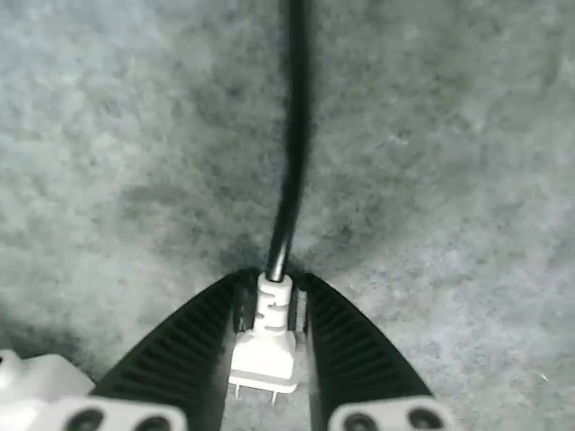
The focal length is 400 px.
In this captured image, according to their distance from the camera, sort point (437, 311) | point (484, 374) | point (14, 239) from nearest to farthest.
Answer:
1. point (14, 239)
2. point (437, 311)
3. point (484, 374)

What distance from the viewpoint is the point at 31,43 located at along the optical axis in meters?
0.076

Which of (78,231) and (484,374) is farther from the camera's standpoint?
(484,374)

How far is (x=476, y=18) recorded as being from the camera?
0.081 m

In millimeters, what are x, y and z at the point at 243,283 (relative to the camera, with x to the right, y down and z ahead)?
(-15, 18, 111)

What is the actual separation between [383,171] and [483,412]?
0.135m

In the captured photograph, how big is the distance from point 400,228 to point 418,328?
0.044m

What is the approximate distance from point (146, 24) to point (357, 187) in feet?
0.188

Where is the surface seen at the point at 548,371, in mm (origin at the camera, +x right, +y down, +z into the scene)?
(99, 61, 160)

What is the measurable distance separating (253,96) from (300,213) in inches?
1.26

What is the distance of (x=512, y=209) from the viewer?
0.110 meters

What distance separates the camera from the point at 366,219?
0.351 ft

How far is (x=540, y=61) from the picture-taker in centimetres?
8.7

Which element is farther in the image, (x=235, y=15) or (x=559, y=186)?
(x=559, y=186)

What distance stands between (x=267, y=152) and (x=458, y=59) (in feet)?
0.149

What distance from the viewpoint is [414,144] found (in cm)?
9.6

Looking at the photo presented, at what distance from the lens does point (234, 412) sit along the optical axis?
155 mm

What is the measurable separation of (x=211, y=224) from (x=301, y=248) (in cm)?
2.5

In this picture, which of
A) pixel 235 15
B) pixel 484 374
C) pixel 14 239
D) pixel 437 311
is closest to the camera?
pixel 235 15

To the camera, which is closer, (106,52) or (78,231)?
(106,52)

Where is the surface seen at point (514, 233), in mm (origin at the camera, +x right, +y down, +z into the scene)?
(61, 5, 115)

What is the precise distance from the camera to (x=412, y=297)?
0.126 m

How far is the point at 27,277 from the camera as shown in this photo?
108 mm
